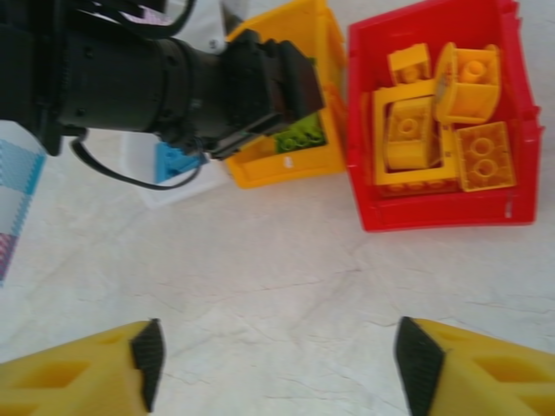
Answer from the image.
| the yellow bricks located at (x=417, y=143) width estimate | 37 millimetres |
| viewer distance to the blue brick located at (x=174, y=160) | 425 millimetres |
